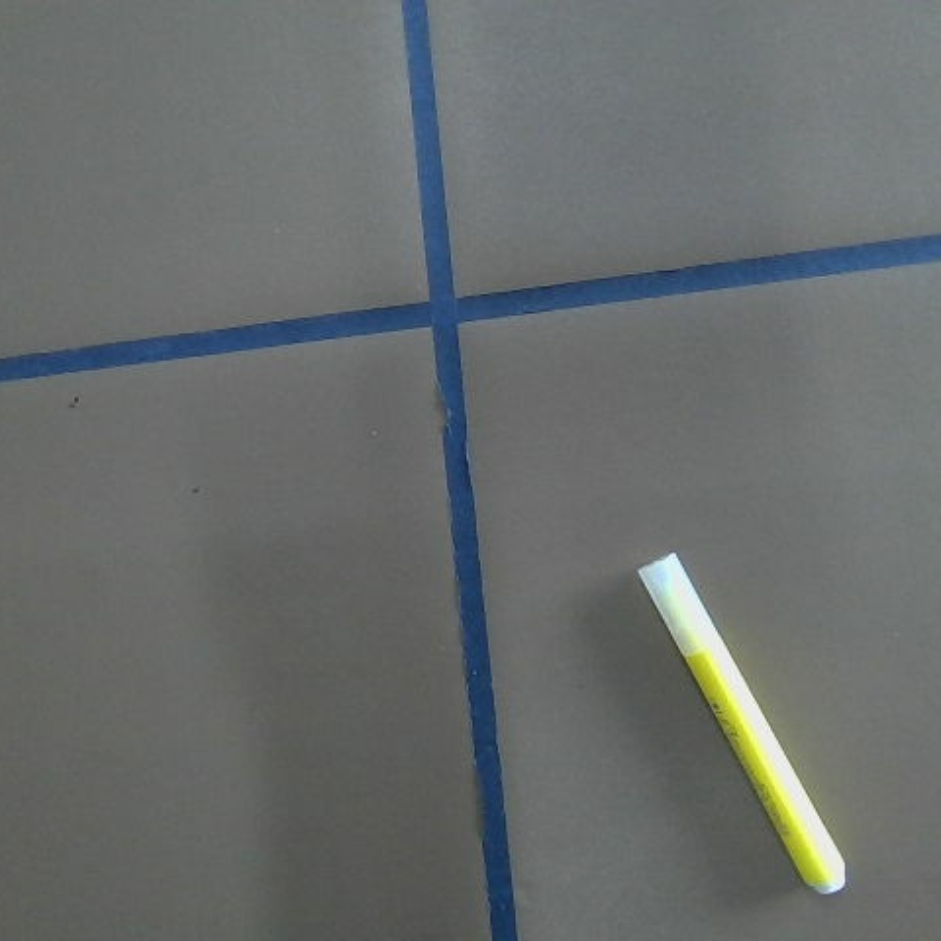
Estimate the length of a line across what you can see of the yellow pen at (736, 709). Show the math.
Actual size ≈ 13.7 cm
Edge pixels: (657, 561), (835, 893)
Size in the image = √((835 - 657)² + (893 - 561)²) = 377 px
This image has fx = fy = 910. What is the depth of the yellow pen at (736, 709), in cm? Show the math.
Depth = focal length · actual size / size in the image = 910 · 13.7 / 377 = 33.1 cm
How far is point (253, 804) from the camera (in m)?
0.366
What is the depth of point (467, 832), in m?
0.355
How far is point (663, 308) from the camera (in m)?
0.352
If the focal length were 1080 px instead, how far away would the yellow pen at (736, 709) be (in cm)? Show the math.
Depth = focal length · actual size / size in the image = 1080 · 13.7 / 377 = 39.2 cm
